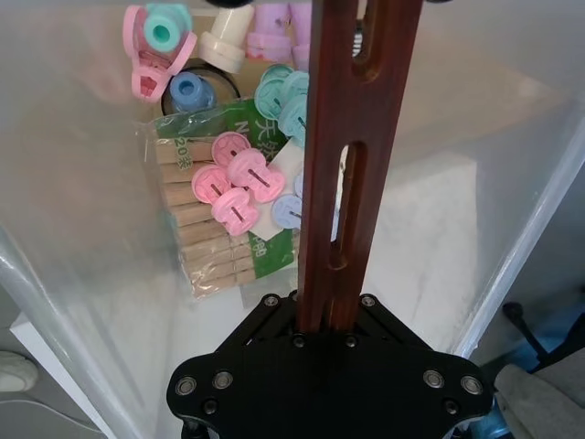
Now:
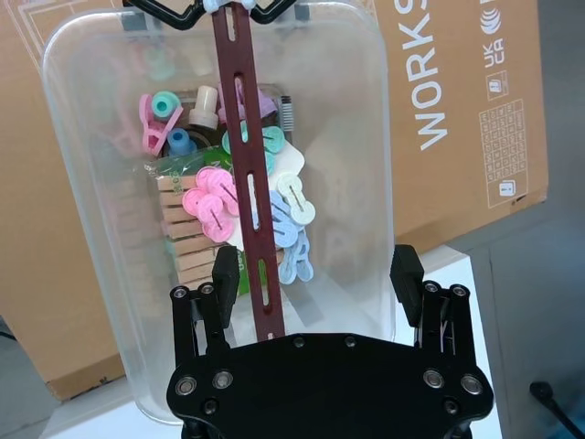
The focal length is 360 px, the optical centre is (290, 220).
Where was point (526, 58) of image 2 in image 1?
out of view
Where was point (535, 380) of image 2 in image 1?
[508, 301]
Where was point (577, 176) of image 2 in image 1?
out of view
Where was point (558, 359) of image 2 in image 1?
[535, 284]
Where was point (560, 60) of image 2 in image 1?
out of view
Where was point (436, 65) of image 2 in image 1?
out of view
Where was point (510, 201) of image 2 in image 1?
[528, 104]
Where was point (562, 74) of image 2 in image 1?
out of view
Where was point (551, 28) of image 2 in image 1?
out of view
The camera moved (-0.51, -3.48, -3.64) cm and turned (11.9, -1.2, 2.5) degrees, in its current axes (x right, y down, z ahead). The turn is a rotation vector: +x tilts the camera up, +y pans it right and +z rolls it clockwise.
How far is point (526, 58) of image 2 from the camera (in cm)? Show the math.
Match in image 1: out of view, so can't triangulate
Estimated depth ~ 41.9 cm
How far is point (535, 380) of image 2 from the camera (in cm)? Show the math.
Match in image 1: (508, 301)
Lens distortion: small
Without the rotation = (508, 301) rotated by (-11.9, 1.2, -2.5) degrees = (540, 375)
Parallax in x = 540 - 535 = 5 px, too small to triangulate
Estimated depth ~ 127.3 cm
